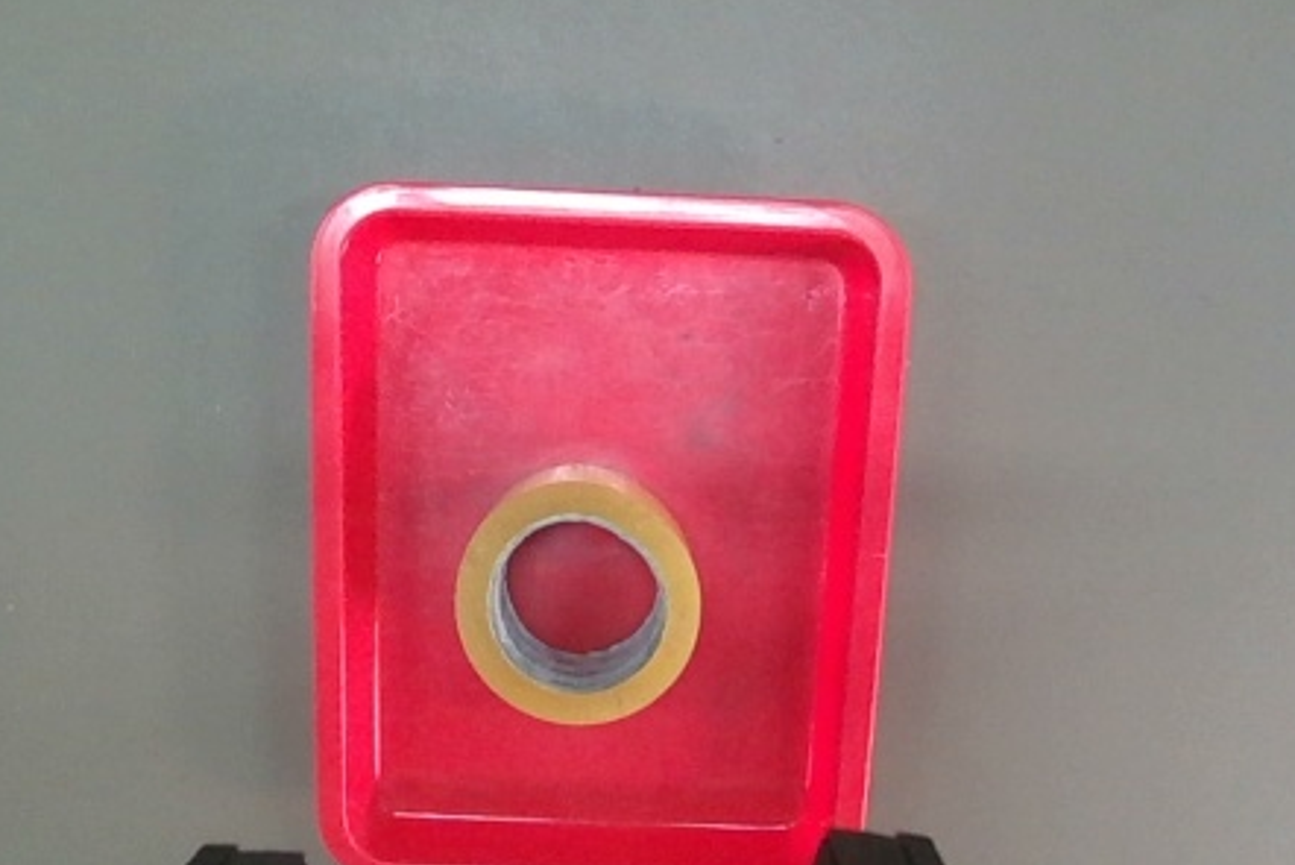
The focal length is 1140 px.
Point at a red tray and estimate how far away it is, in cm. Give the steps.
Location: (692, 359)
Edges: (315, 532), (886, 554)
Apparent span = √((886 - 315)² + (554 - 532)²) = 571 px
Actual span ≈ 26.4 cm
Depth = focal length · actual span / apparent span = 1140 · 26.4 / 571 = 52.7 cm
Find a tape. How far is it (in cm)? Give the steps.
Location: (561, 687)
Edges: (580, 467), (580, 722)
Apparent span = 722 - 467 = 255 px
Actual span ≈ 11.6 cm
Depth = focal length · actual span / apparent span = 1140 · 11.6 / 255 = 51.9 cm
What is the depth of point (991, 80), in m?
0.513
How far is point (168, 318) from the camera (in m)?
0.530
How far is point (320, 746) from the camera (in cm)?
54.4
